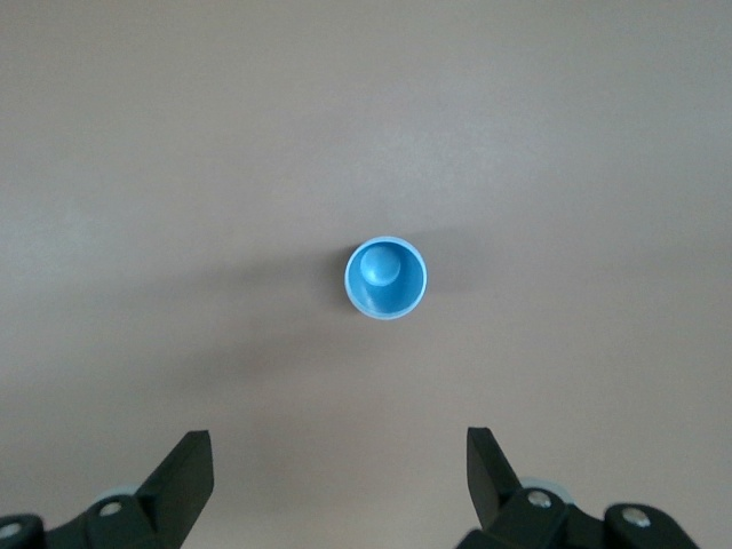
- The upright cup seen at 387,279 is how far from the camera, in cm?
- Depth: 52.1 cm.
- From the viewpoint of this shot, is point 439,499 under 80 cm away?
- yes
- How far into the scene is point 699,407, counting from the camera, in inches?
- Maybe 22.2 in.
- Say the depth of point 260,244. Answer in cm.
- I'd estimate 52.4 cm.
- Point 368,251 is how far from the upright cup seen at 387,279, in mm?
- My estimate is 40 mm.
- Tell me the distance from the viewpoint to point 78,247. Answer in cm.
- Approximately 52.0 cm.
